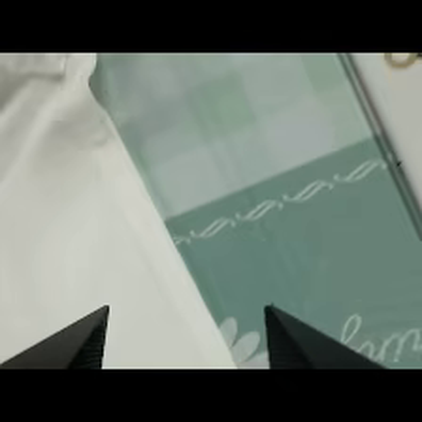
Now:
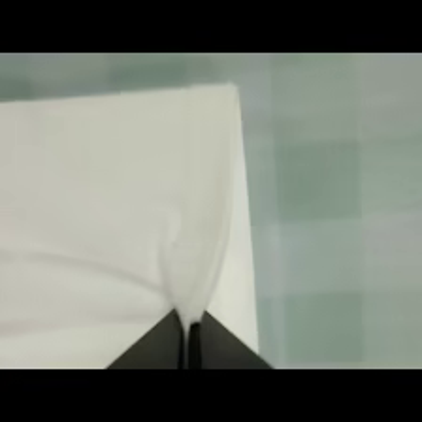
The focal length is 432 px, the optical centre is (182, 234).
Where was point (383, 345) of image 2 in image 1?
[168, 144]
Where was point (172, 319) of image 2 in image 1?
on the gripper
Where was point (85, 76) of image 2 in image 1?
out of view
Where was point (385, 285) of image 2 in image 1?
[152, 100]
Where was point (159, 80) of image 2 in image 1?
out of view
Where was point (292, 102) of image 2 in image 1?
out of view
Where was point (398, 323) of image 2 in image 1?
[171, 124]
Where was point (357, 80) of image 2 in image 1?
out of view
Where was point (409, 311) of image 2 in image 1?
[175, 113]
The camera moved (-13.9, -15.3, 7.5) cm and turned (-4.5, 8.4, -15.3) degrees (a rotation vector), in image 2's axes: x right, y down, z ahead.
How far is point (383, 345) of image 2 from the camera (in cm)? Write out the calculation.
Match in image 1: (168, 144)
Lens distortion: small
With the camera's turn undone = (168, 144) rotated by (4.5, -8.4, 15.3) degrees = (134, 98)
Shift in x = 134 − 383 = -249 px
Pixels from centre = 134 − 182 = -48 px
Depth = (focal length × move right − pixels from centre × move ahead) ÷ shift = (432 × (-13.9) − (-48) × 7.5) ÷ (-249) = (-6004.8 − (-360)) ÷ (-249) = -5644.8 ÷ (-249) = 22.7 cm
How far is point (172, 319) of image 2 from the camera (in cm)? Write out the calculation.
Match in image 1: it moves with the camera, so can't triangulate
Depth by eye ≈ 17.7 cm
